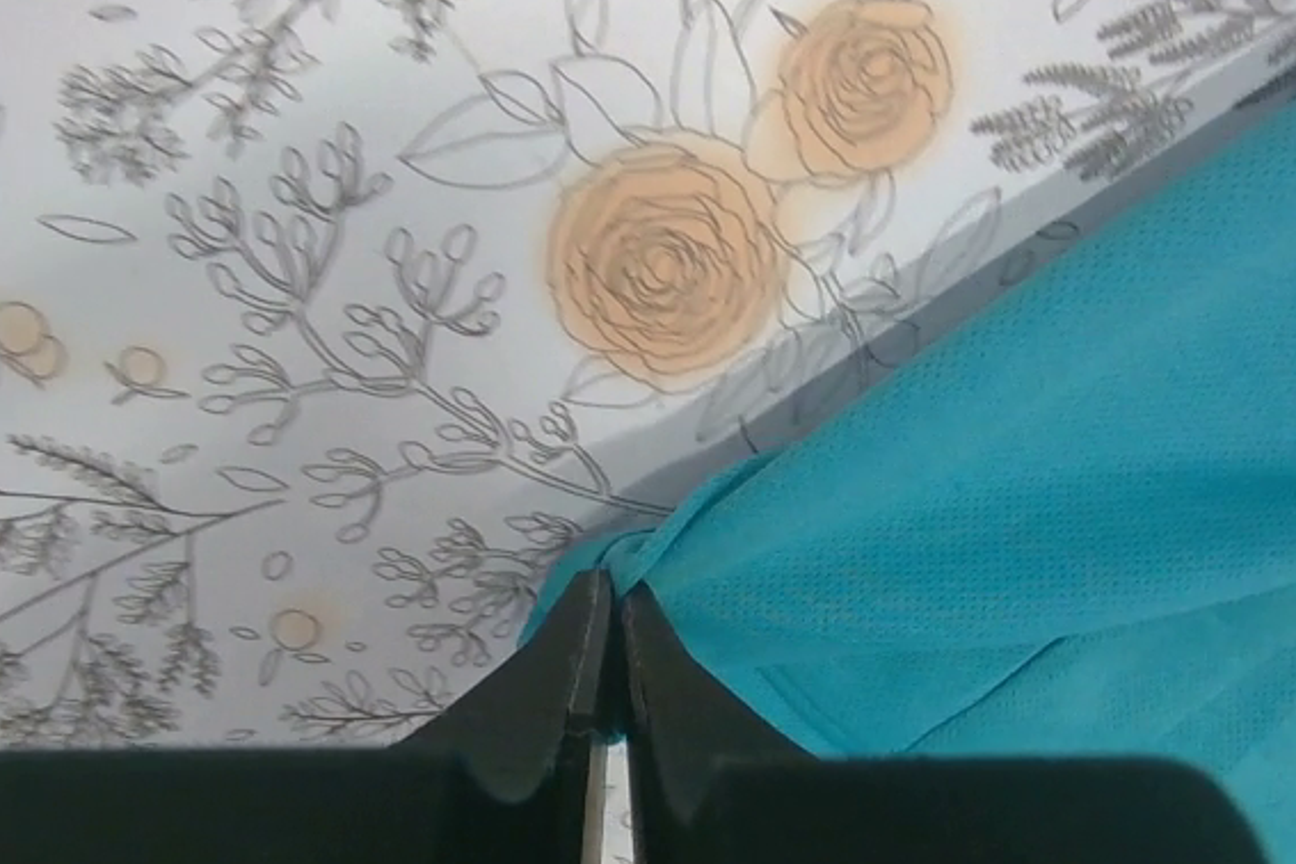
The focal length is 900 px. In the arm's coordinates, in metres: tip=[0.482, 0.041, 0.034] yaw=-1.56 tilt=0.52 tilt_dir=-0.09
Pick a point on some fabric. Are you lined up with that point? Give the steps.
Fabric: at (1086, 536)
Spot straight below the gripper: (606, 548)
Error right in the image ~ 0.081 m
Error up in the image ~ 0.008 m
Image right, in the arm's axes = (cos(yaw), sin(yaw)) = (cos(-1.56), sin(-1.56)) = (0.011, -1.000)
Image up, in the arm's axes = (-sin(yaw), cos(yaw)) = (1.000, 0.011)
Move = error right * image right + error up * image up = 0.081 * (0.011, -1.000) + 0.008 * (1.000, 0.011) = (0.009, -0.081) m
Goal = tip + move = (0.482, 0.041) + (0.009, -0.081) = (0.491, -0.040) m
Distance to move = sqrt(0.009**2 + (-0.081)**2) = 0.081 m
Lined up (within 0.02 m)? 0.081 >= 0.02, so no
